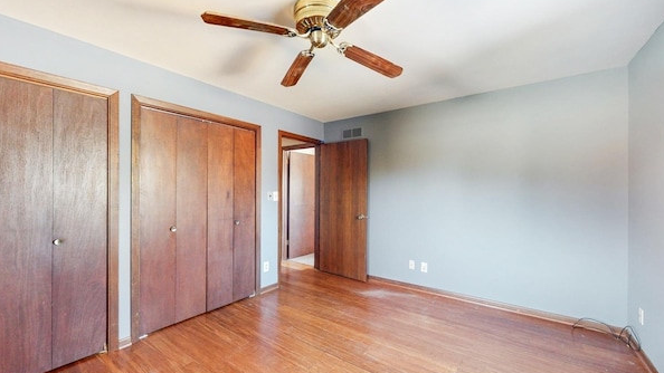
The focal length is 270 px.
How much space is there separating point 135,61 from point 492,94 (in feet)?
11.4

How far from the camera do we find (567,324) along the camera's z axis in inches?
97.4

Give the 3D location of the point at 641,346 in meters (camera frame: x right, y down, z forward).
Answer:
(2.38, 1.24, 2.00)

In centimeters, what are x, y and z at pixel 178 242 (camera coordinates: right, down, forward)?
(-145, 54, 258)

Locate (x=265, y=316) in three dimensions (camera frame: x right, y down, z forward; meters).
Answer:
(-0.66, 1.31, 2.71)

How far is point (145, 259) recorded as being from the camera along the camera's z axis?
236 cm

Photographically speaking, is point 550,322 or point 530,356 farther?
point 550,322

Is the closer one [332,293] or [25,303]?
[25,303]

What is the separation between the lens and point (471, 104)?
3.06m

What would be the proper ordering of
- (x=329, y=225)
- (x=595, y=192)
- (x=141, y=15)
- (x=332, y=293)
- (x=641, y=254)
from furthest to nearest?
(x=329, y=225) > (x=332, y=293) > (x=595, y=192) > (x=641, y=254) > (x=141, y=15)

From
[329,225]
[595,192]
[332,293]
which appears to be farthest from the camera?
[329,225]

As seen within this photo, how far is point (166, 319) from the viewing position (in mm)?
2478

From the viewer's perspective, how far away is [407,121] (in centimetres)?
352

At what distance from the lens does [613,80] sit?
2.34m

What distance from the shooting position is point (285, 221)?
5168mm

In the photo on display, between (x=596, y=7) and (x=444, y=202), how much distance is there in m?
2.08

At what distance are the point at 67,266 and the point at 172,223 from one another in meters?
0.74

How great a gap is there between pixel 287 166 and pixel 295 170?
18 cm

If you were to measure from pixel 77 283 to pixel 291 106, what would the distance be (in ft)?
8.77

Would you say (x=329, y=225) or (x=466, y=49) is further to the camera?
(x=329, y=225)

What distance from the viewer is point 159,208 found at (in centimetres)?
244

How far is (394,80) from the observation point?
268 cm

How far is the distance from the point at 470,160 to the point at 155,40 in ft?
10.4
